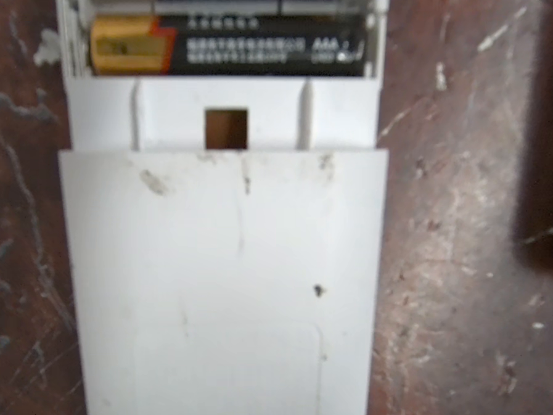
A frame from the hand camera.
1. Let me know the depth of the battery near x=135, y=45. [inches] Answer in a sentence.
From where the picture was taken, the battery near x=135, y=45 is about 2.5 in away.
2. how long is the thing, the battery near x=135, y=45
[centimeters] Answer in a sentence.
The physical length of the battery near x=135, y=45 comes to roughly 4.3 cm.
